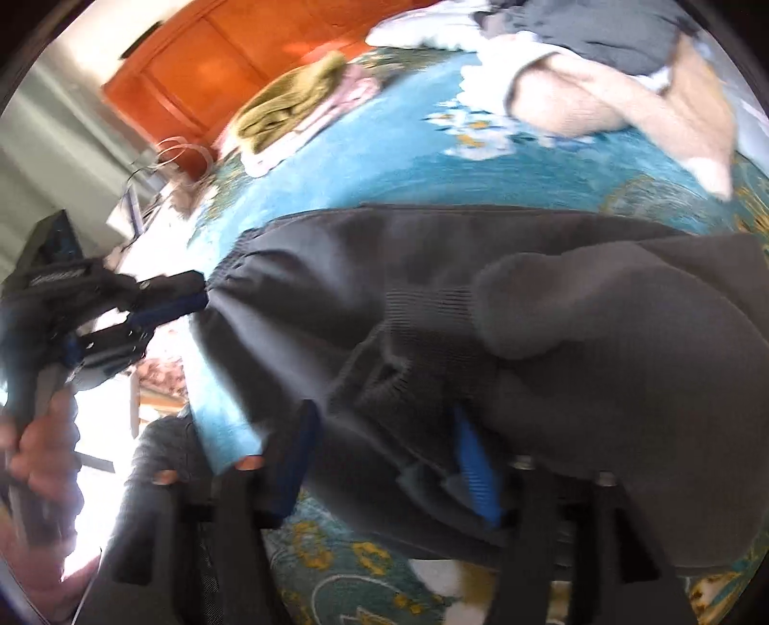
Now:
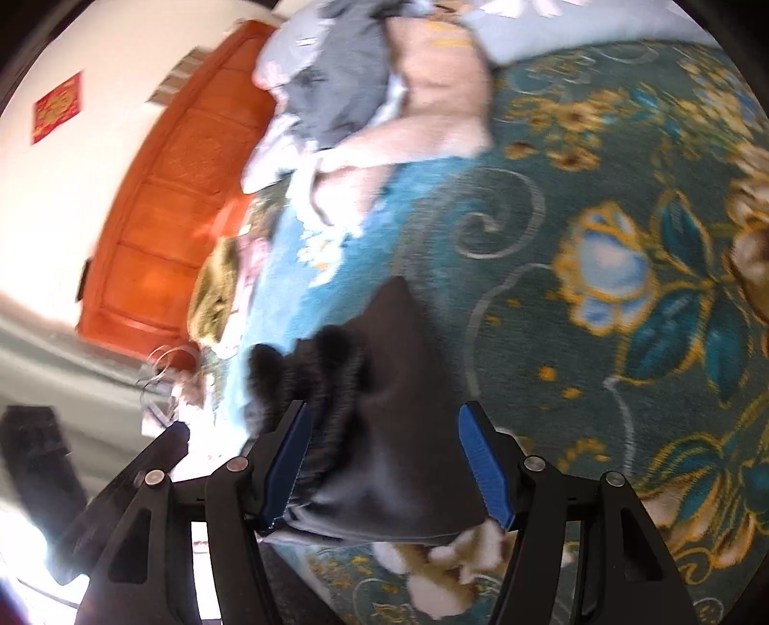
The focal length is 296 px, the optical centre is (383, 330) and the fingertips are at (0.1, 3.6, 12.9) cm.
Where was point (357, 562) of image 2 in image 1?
[362, 549]
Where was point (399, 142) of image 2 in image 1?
[655, 114]
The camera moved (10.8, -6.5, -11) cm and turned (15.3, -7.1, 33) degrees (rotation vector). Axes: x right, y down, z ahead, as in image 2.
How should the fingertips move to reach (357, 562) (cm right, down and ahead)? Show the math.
In image 1: (362, 549)
Lens distortion: too large to triangulate
Estimated depth ≈ 21.1 cm
Right of the camera ≈ -2.4 cm
Down from the camera ≈ 21.6 cm
From the fingertips = (right, down, depth) − fingertips = (-2.4, 21.6, 21.1) − (0.1, 3.6, 12.9) = (-2.5, 18.0, 8.2) cm
Between the fingers? no
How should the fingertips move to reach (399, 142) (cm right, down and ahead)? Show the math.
In image 1: (655, 114)
Lens distortion: too large to triangulate
Estimated depth ≈ 26.2 cm
Right of the camera ≈ 1.7 cm
Down from the camera ≈ -19.6 cm
From the fingertips = (right, down, depth) − fingertips = (1.7, -19.6, 26.2) − (0.1, 3.6, 12.9) = (1.6, -23.2, 13.3) cm
Between the fingers? no
